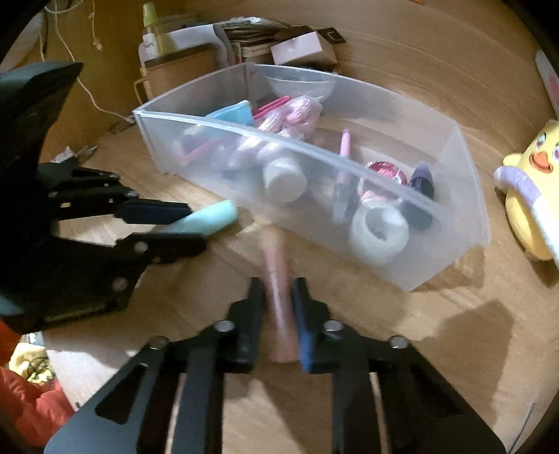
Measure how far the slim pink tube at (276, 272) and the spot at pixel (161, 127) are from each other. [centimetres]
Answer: ~13.6 centimetres
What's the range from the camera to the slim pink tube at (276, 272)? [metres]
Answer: About 0.122 metres from the camera.
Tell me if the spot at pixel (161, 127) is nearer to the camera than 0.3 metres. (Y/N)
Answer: Y
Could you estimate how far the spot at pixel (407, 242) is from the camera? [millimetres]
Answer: The spot at pixel (407, 242) sits about 92 millimetres away.
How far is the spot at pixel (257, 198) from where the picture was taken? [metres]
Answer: Roughly 0.144 metres.
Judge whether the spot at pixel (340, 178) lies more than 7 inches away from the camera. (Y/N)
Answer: N
